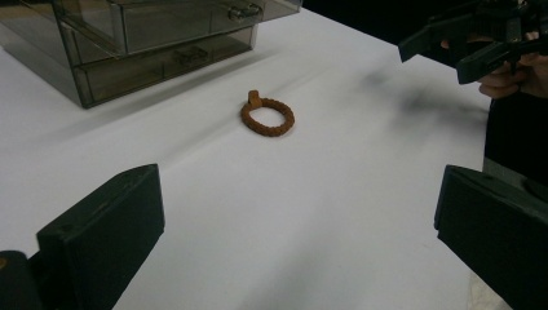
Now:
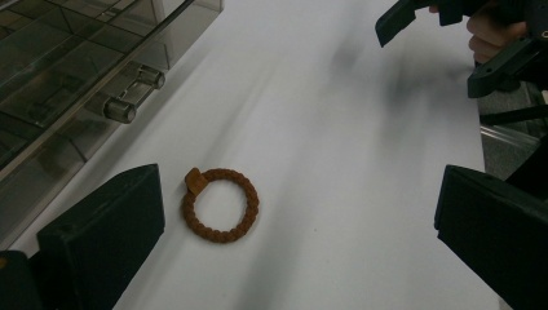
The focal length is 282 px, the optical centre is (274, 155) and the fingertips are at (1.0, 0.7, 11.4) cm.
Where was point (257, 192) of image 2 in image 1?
[295, 119]
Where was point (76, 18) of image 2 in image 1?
out of view
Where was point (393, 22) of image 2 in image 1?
[412, 45]
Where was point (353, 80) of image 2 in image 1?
[377, 91]
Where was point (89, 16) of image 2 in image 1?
out of view
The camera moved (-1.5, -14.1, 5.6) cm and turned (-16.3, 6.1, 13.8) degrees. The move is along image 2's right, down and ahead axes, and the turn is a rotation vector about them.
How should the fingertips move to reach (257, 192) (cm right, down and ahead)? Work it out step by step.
In image 1: (295, 119)
Lens distortion: small
Corrected for the turn = (295, 119) rotated by (16.3, -6.1, -13.8) degrees = (245, 32)
Parallax in y = 32 − 192 = -160 px
Pixels from centre = 32 − 155 = -123 px
Depth = (focal length × move down − pixels from centre × move ahead) / parallax = (282 × (-14.1) − (-123) × 5.6) / (-160) = (-3976.2 − (-688.8)) / (-160) = -3287.4 / (-160) = 20.5 cm
Right of the camera = (x − centre x) × depth / focal length = (257 − 274) × 20.5 / 282 = -1.2 cm
Down from the camera = (y − centre y) × depth / focal length = (192 − 155) × 20.5 / 282 = 2.7 cm
From the fingertips = (right, down, depth) − fingertips = (-1.2, 2.7, 20.5) − (1.0, 0.7, 11.4) = (-2.2, 2.0, 9.1) cm
Would closing now pinch that exact spot? no
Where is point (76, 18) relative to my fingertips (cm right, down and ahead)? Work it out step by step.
In image 1: out of view, so can't triangulate
Depth by eye ≈ 16.5 cm
Right of the camera = (x − centre x) × depth / focal length = (76 − 274) × 16.5 / 282 = -11.6 cm
Down from the camera = (y − centre y) × depth / focal length = (18 − 155) × 16.5 / 282 = -8.0 cm
From the fingertips = (right, down, depth) − fingertips = (-11.6, -8.0, 16.5) − (1.0, 0.7, 11.4) = (-12.6, -8.7, 5.1) cm
Would closing now pinch that exact spot? no
